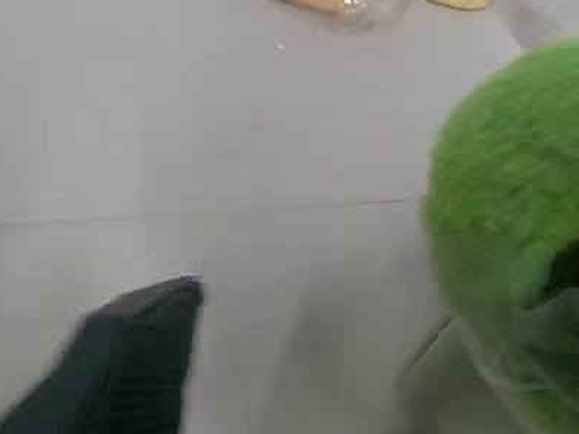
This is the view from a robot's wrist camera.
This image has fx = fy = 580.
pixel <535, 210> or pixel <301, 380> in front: Pixel <535, 210>
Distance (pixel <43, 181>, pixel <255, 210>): 73 mm
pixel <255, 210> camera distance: 220 mm
